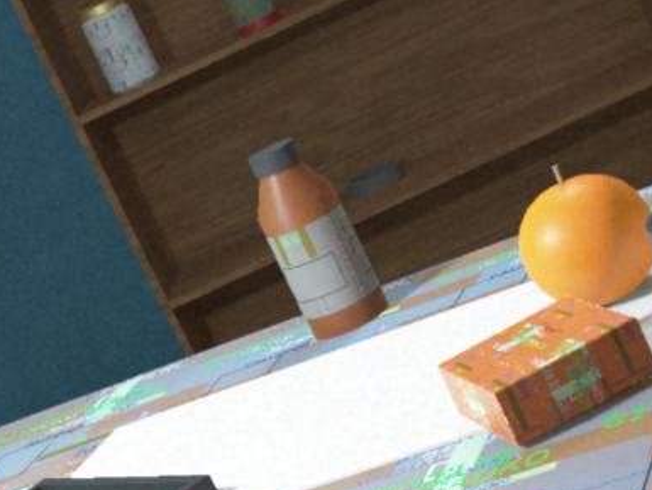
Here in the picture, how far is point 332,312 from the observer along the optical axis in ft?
3.982

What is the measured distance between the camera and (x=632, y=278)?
0.996 m

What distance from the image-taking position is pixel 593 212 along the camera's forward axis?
987 millimetres

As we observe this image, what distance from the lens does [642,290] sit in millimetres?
1012

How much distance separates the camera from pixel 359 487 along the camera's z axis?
0.924 m

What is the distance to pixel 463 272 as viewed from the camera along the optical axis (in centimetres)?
123.0

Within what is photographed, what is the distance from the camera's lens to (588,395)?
2.872ft

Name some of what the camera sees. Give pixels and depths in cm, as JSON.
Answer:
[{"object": "box", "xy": [547, 368], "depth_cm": 87.0}]

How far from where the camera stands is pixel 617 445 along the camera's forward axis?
826 millimetres
